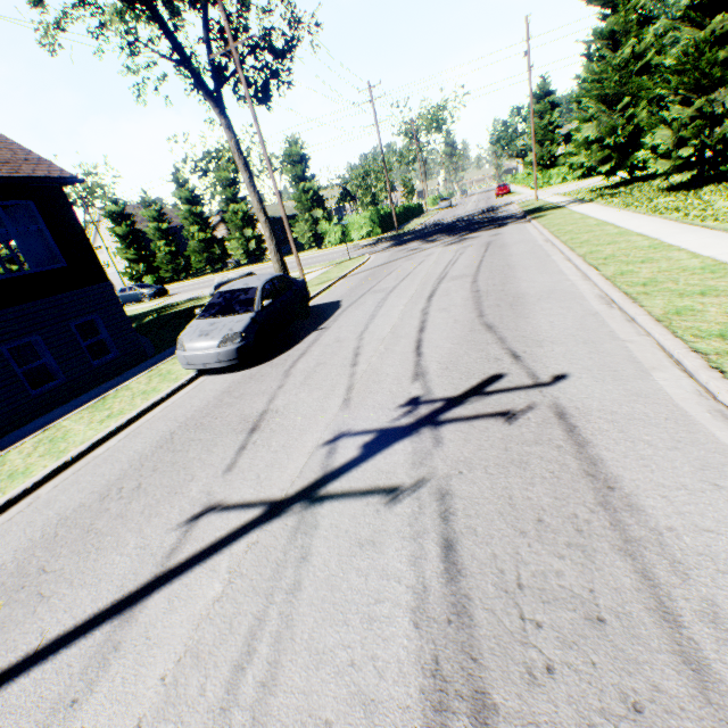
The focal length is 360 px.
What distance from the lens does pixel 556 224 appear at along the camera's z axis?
1600 cm

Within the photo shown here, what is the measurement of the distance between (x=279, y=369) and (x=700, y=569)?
6852 mm

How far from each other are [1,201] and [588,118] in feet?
161

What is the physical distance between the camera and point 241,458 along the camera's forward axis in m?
4.88

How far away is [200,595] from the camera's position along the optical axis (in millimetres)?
3066

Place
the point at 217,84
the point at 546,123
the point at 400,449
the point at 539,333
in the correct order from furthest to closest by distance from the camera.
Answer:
the point at 546,123 > the point at 217,84 > the point at 539,333 > the point at 400,449

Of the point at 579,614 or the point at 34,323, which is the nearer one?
the point at 579,614

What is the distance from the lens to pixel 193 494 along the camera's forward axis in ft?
14.5

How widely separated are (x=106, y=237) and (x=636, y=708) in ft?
218

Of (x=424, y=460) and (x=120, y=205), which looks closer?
(x=424, y=460)

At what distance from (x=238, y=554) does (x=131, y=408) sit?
5.45 meters

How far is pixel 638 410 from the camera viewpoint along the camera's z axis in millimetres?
3910

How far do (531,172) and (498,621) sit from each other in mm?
56199

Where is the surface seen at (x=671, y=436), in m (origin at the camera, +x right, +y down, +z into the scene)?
(2.92, 0.69, 3.45)

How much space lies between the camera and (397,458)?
409 centimetres

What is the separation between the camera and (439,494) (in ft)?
11.4

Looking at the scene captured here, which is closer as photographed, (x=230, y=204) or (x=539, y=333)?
(x=539, y=333)

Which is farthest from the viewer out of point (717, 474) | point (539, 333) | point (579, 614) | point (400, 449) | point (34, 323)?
point (34, 323)

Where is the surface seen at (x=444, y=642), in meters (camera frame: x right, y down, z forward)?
(0.51, 1.76, 2.31)

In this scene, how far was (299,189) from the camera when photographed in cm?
3541

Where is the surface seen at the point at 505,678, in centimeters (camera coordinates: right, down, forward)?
(80, 179, 207)

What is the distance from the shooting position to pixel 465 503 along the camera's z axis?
3.29 metres

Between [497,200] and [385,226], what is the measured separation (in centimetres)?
1645
